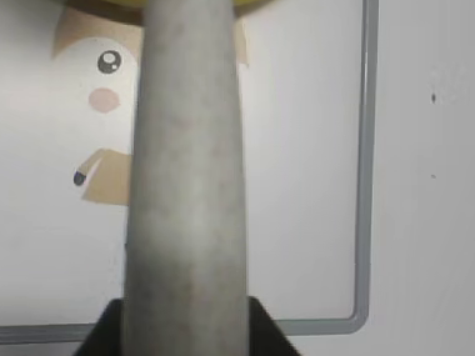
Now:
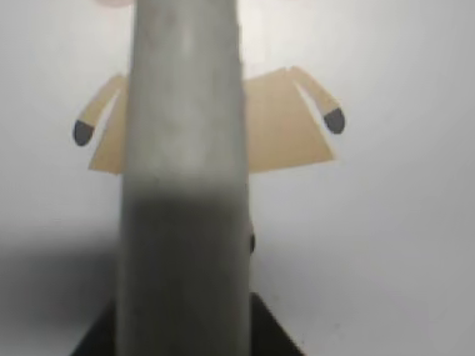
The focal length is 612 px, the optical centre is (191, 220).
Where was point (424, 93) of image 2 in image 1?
[254, 170]
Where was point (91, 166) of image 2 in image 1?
[83, 198]
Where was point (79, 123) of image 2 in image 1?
[77, 173]
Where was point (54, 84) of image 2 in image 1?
[65, 151]
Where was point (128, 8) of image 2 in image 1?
[108, 115]
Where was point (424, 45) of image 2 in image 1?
[254, 147]
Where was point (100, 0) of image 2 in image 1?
[94, 110]
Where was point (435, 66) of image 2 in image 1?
[259, 158]
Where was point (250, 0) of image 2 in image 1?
hidden
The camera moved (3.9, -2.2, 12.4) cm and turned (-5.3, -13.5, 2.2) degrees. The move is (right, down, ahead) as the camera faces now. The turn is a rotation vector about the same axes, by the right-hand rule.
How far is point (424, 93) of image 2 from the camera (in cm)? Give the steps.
Same point in image 1: (254, 170)
Lens distortion: small
Corrected for the turn = (254, 170) rotated by (5.3, 13.5, -2.2) degrees = (405, 102)
Parallax in x = 405 − 424 = -19 px
Pixels from centre = 405 − 191 = 214 px
Depth = (focal length × move right − pixels from centre × move ahead) ÷ parallax = (612 × 3.9 − 214 × 12.4) ÷ (-19) = (2386.8 − 2653.6) ÷ (-19) = -266.8 ÷ (-19) = 14.0 cm
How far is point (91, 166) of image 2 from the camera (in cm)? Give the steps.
Same point in image 1: (83, 198)
Lens distortion: small
Corrected for the turn = (83, 198) rotated by (5.3, 13.5, -2.2) degrees = (226, 143)
Parallax in x = 226 − 91 = 135 px
Pixels from centre = 226 − 191 = 35 px
Depth = (focal length × move right − pixels from centre × move ahead) ÷ parallax = (612 × 3.9 − 35 × 12.4) ÷ 135 = (2386.8 − 434) ÷ 135 = 1952.8 ÷ 135 = 14.5 cm
